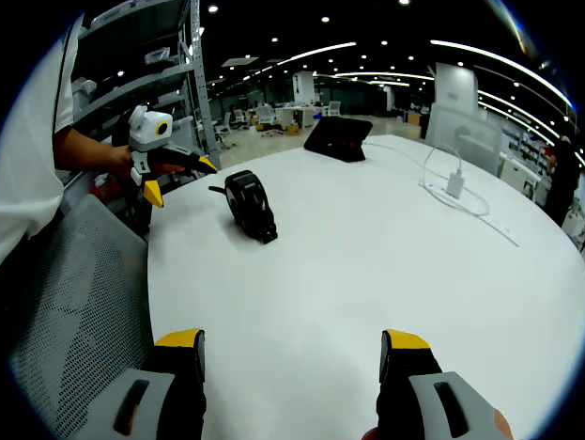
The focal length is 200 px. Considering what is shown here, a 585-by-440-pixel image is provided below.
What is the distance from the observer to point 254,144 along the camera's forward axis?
3.744m

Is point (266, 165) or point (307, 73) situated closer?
point (266, 165)

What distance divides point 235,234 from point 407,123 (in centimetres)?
577.9

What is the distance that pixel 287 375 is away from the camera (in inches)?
5.15

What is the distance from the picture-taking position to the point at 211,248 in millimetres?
276

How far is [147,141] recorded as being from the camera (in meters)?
0.257

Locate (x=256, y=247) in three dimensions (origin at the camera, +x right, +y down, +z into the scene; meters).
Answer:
(-0.049, 0.038, 0.270)

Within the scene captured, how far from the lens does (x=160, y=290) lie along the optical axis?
212 millimetres

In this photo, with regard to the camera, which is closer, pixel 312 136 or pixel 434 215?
pixel 434 215

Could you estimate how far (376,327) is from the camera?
16.0cm

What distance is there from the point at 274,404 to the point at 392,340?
0.376ft

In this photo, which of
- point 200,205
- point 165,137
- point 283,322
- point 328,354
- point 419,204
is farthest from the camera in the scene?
point 200,205

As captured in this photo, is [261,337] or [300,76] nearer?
[261,337]

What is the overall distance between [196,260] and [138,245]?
0.159 m

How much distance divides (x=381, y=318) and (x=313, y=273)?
0.095 metres

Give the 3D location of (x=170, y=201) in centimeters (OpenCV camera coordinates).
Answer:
(-31.2, -5.2, 44.0)

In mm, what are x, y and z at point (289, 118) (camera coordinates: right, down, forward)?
(-66, -2397, 4285)

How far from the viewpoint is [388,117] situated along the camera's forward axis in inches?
185.33

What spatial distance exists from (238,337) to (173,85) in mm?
1449

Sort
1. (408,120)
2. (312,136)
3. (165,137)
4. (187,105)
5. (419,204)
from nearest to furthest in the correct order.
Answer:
1. (165,137)
2. (419,204)
3. (312,136)
4. (187,105)
5. (408,120)

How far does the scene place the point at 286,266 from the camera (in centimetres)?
23.7

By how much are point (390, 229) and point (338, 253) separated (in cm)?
9.9

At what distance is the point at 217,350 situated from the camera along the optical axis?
5.94 inches
